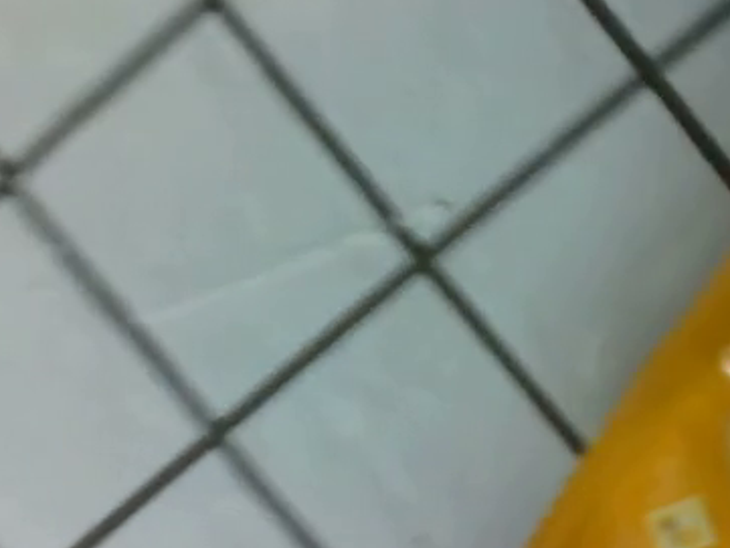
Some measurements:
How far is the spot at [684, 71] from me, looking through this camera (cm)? Around 16.9 cm.
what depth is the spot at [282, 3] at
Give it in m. 0.177 m or so.
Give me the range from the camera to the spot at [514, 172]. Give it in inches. Roughly 6.8 in from the viewpoint.
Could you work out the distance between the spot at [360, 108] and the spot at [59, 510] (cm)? They're about 7.5 cm apart.
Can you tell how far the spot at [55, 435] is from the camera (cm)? It's about 18.5 cm away.
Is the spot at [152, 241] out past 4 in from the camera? yes
